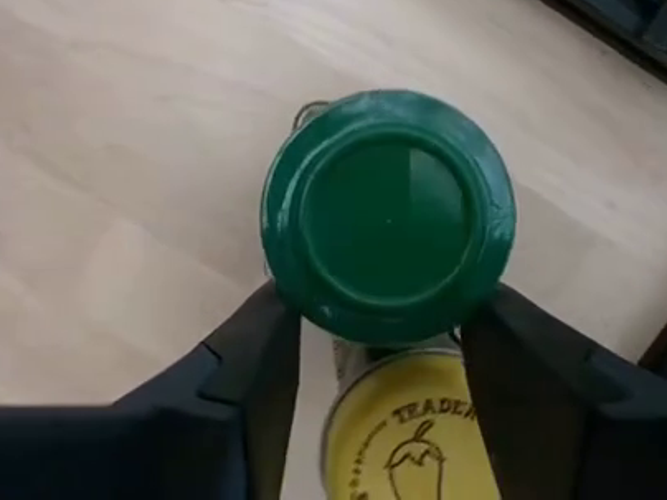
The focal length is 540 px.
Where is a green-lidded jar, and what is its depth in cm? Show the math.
Position in the image: (388, 205)
Edges: (261, 217), (515, 217)
Size in pixels = 515 - 261 = 254 px
Physical size ~ 4.2 cm
Distance from the camera = focal length * physical size / size in pixels = 540 * 4.2 / 254 = 8.9 cm
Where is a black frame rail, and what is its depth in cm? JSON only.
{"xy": [664, 20], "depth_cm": 18.3}
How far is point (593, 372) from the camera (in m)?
0.067
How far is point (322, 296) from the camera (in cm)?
8.9
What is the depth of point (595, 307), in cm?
21.9
